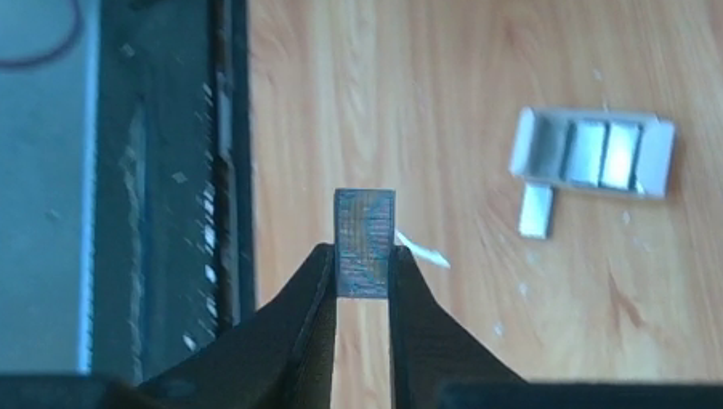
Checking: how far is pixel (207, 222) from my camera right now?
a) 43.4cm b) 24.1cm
a

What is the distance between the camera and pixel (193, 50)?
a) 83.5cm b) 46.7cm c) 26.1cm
b

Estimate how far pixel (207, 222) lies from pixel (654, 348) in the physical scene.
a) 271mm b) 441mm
a

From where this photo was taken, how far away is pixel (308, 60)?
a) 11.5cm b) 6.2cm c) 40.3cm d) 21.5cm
c

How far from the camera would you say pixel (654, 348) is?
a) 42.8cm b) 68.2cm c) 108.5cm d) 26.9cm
d

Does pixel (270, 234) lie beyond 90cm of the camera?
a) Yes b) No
b

